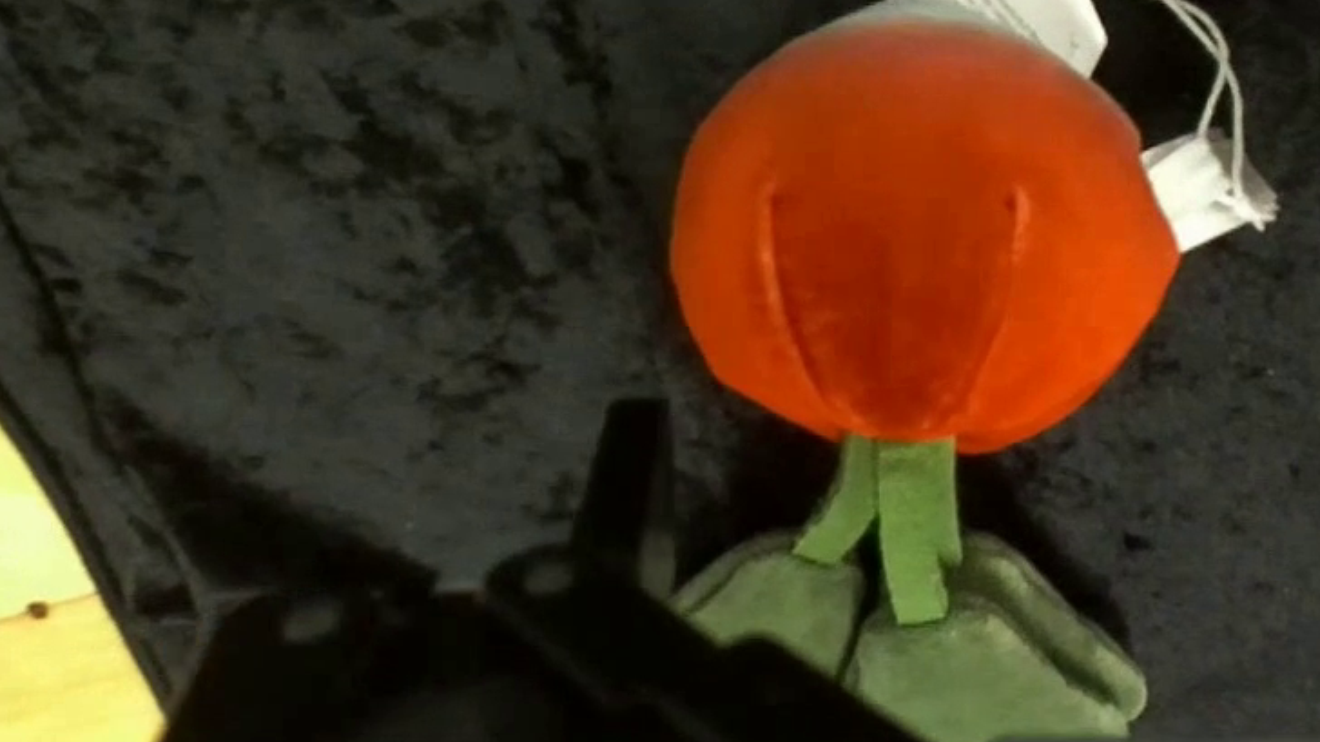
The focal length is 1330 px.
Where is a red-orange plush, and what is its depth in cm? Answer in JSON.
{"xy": [925, 251], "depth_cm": 20.0}
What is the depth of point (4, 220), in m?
0.274
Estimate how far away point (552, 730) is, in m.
0.108
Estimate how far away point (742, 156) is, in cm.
21.3
